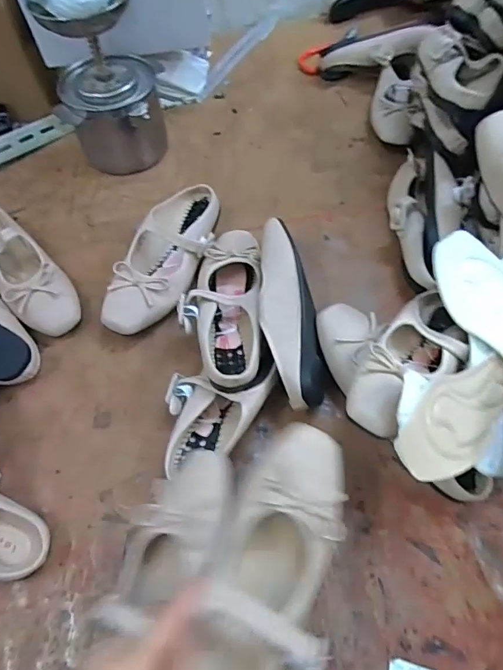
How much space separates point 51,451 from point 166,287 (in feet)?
0.75

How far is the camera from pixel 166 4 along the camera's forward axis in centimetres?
71.4

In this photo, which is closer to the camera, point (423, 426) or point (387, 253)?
point (423, 426)

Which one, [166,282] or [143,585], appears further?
[166,282]

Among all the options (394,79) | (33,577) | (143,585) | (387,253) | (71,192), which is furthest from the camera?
(394,79)

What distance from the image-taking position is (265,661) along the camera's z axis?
12.00 inches

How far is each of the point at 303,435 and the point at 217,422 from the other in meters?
0.14

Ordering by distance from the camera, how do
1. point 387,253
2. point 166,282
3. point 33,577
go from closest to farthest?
point 33,577 → point 166,282 → point 387,253

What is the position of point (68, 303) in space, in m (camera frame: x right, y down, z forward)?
(-0.226, -0.038, 0.547)

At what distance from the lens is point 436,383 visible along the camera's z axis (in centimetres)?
39.6

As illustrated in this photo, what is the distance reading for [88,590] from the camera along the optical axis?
422 millimetres

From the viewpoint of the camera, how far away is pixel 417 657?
0.38 m

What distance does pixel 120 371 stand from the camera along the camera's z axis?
52.6 centimetres

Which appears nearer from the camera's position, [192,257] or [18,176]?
[192,257]

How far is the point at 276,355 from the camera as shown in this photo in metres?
0.46

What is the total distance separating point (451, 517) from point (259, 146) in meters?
0.60

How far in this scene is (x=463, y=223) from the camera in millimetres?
558

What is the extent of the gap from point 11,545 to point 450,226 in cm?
58.2

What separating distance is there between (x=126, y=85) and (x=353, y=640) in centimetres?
71.4

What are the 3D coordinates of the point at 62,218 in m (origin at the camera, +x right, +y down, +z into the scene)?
(-0.274, -0.169, 0.641)

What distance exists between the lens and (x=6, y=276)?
0.57 metres

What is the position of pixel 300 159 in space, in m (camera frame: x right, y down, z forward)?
(0.078, -0.281, 0.711)

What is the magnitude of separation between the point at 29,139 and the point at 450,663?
866 mm
